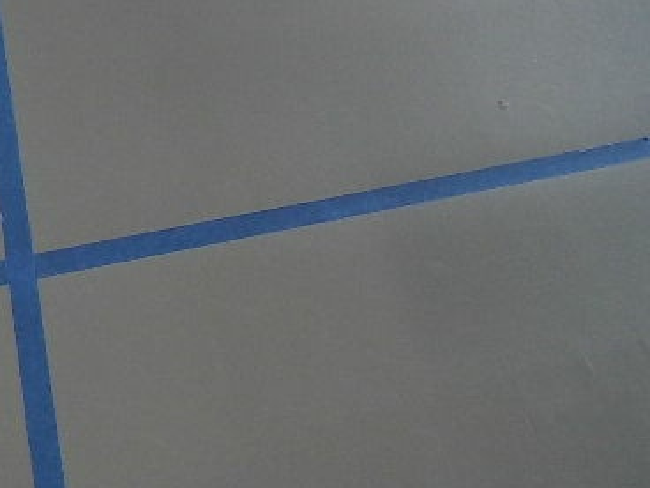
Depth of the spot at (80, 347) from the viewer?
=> Approximately 30.9 centimeters
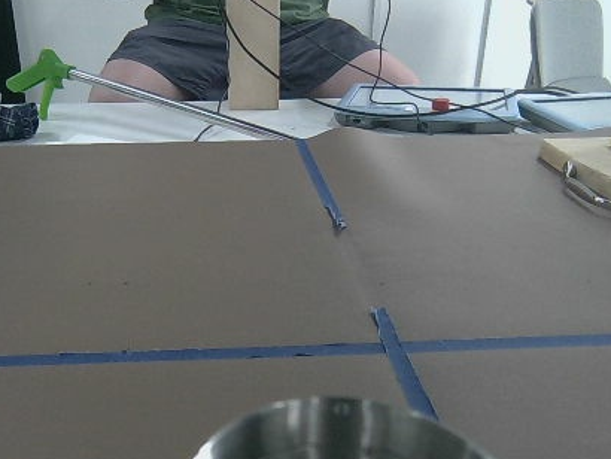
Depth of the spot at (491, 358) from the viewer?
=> Approximately 34.5 centimeters
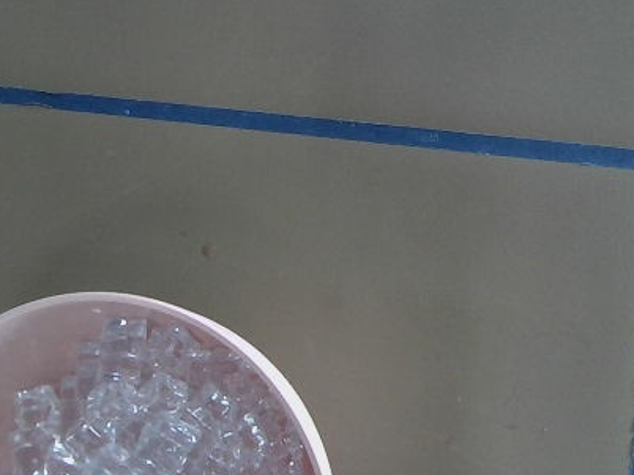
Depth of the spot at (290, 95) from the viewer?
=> Approximately 39.4 centimeters
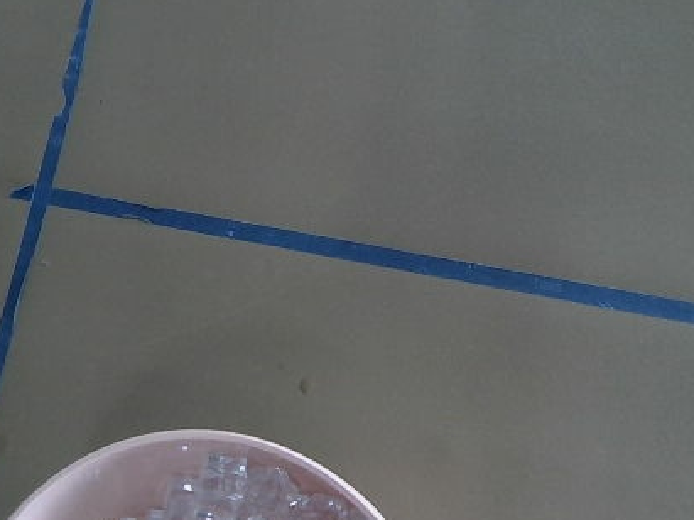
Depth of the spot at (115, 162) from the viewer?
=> Approximately 44.1 centimeters
